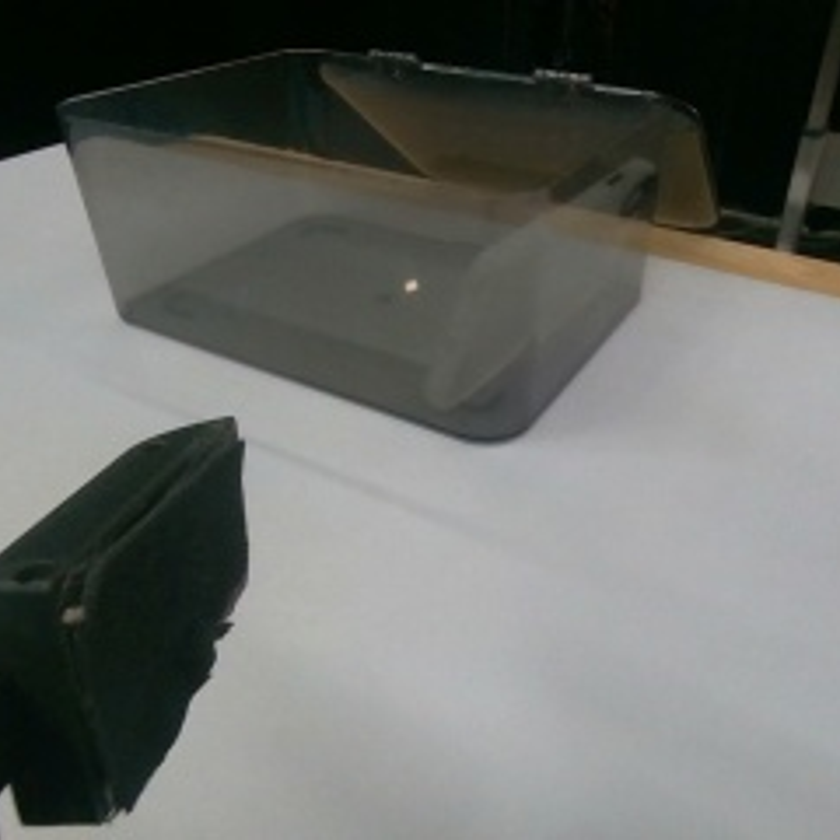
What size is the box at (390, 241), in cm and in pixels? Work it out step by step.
Physical size ~ 25.1 cm
Edges: (84, 205), (640, 271)
Apparent size = sqrt((640 - 84)**2 + (271 - 205)**2) = 560 px
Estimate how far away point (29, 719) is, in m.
0.062
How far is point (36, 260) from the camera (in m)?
0.428
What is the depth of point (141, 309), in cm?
35.5
